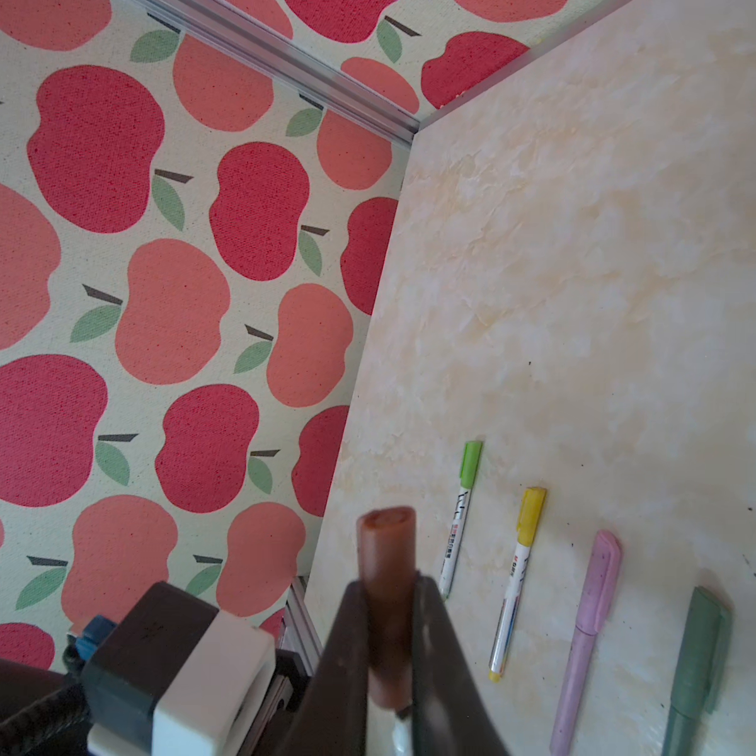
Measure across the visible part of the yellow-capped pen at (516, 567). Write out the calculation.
True span ≈ 14.2 cm
Edge pixels: (490, 679), (536, 487)
Span in the image = √((536 - 490)² + (679 - 487)²) = 197 px
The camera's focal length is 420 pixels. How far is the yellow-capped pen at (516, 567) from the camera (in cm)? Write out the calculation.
Distance from the camera = focal length × true span / span in the image = 420 × 14.2 / 197 = 30.3 cm
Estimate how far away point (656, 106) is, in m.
0.303
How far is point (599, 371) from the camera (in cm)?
30.2
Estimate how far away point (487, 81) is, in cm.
52.2
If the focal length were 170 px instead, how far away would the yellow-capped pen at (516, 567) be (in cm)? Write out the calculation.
Distance from the camera = focal length × true span / span in the image = 170 × 14.2 / 197 = 12.3 cm
